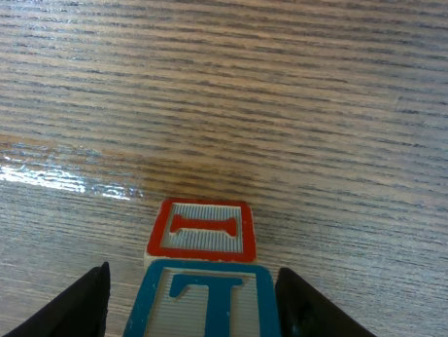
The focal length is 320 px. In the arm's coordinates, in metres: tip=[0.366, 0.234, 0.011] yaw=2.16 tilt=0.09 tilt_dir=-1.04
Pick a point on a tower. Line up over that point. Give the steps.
Tower: pixel (201, 267)
Where the gripper would land: (197, 237)
Gap right in the image: about 0.003 m
Gap up in the image: about 0.017 m, after correcting for the viewing angle (in raw pixels, the point is below the landing spot)
Image right, in the arm's axes = (cos(yaw), sin(yaw)) = (cos(2.16), sin(2.16)) = (-0.556, 0.831)
Image up, in the arm's axes = (-sin(yaw), cos(yaw)) = (-0.831, -0.556)
Move = gap right * image right + gap up * image up = 0.003 * (-0.556, 0.831) + 0.017 * (-0.831, -0.556) = (-0.016, -0.007) m
New position = tip + move = (0.366, 0.234) + (-0.016, -0.007) = (0.350, 0.227) m
Length of the move = sqrt((-0.016)^2 + (-0.007)^2) = 0.017 m
Lined up to begin with (within 0.02 m)? 0.017 < 0.02, so yes
